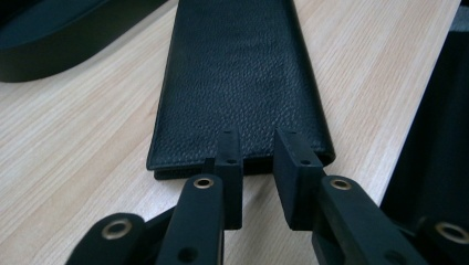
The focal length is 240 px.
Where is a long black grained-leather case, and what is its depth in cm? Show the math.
Pixel: (240, 83)
Opposite edges: (162, 90), (314, 80)
Size in the image = sqrt((314 - 162)**2 + (90 - 80)**2) = 152 px
True size ~ 9.2 cm
Distance from the camera = focal length * true size / size in the image = 240 * 9.2 / 152 = 14.5 cm
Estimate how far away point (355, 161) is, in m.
0.124
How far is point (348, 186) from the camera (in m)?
0.069
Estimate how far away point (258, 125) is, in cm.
11.5
